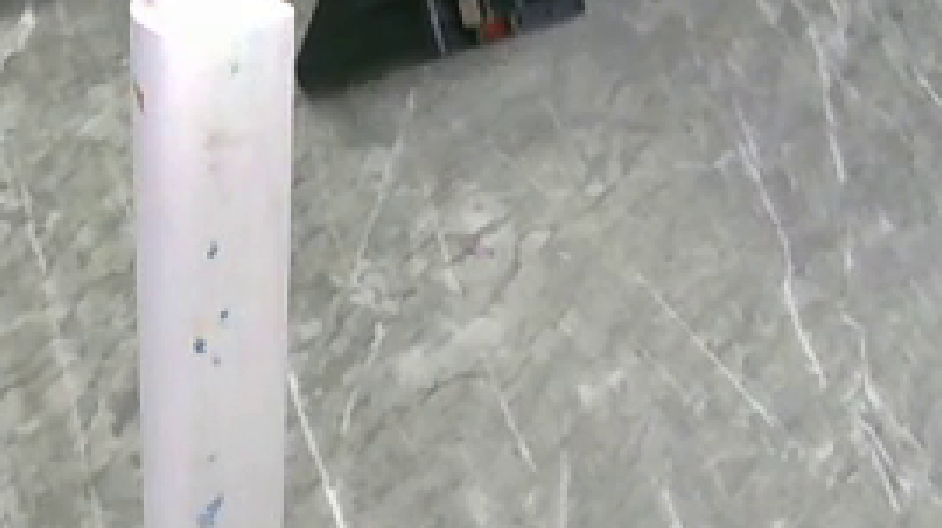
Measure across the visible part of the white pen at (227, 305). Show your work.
Physical span ~ 1.2 cm
Opposite edges: (138, 305), (285, 305)
Apparent span = 285 - 138 = 147 px
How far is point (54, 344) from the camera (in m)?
0.45
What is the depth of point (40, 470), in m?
0.43
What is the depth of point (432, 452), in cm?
47.4
